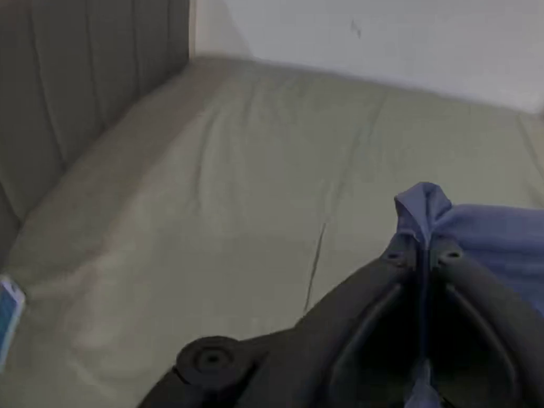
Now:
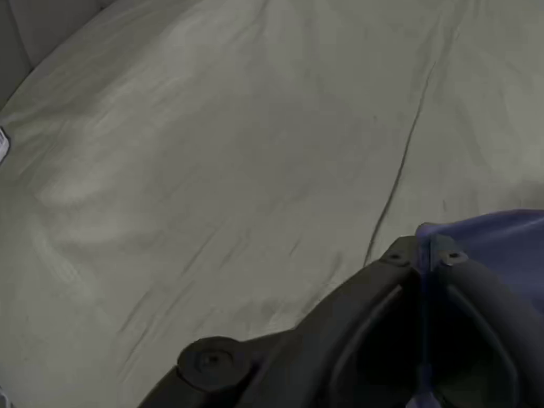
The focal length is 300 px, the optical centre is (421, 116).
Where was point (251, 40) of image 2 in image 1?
[194, 212]
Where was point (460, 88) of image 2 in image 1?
[343, 235]
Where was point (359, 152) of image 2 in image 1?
[277, 296]
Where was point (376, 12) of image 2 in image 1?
[282, 172]
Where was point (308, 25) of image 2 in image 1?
[232, 193]
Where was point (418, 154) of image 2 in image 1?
[314, 293]
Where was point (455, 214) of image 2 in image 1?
hidden
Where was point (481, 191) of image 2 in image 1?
hidden
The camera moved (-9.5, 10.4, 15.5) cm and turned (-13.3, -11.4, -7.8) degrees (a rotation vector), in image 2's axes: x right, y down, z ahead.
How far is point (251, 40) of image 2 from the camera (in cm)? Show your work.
Same point in image 1: (194, 212)
Lens distortion: too large to triangulate
Estimated depth ≈ 32.0 cm
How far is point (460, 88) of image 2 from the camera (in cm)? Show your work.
Same point in image 1: (343, 235)
Lens distortion: too large to triangulate
Estimated depth ≈ 35.2 cm
